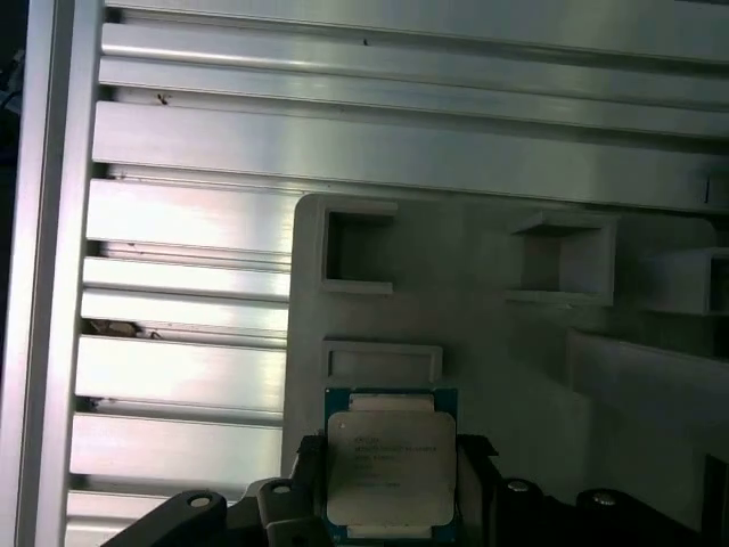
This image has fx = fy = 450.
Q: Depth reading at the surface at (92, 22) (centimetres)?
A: Roughly 22.7 cm from the viewpoint.
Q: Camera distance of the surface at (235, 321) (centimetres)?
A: Roughly 23.0 cm from the viewpoint.
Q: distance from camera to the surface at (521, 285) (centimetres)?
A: Estimated at 22.6 cm.
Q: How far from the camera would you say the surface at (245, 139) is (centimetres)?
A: Roughly 23.0 cm from the viewpoint.
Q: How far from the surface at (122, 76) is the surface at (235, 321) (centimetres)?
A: About 13.8 cm.
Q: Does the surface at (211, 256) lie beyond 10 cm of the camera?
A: yes
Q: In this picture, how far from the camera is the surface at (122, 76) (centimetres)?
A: That's 22.8 cm.
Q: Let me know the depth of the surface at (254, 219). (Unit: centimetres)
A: It's about 23.0 cm away.
